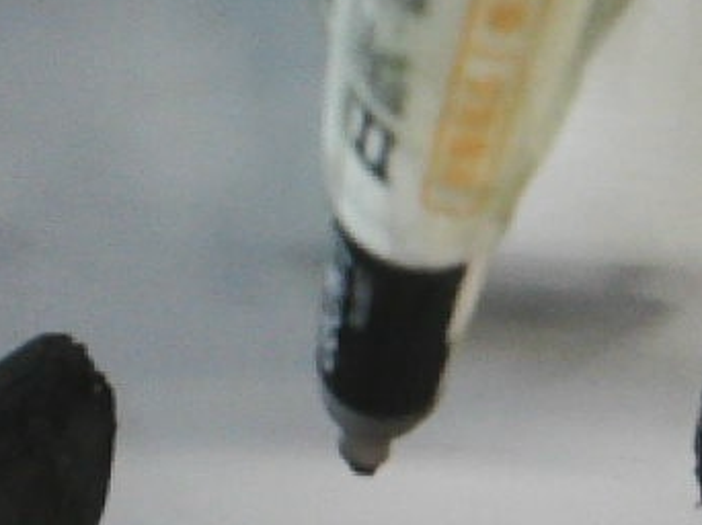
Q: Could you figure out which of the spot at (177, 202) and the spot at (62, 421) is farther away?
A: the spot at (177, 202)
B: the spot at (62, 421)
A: A
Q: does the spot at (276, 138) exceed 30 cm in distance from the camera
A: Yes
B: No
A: B
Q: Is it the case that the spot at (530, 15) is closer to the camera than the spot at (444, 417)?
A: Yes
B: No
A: A
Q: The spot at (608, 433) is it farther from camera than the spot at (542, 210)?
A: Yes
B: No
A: A
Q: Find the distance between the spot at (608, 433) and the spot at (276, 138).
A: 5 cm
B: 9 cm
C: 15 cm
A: B
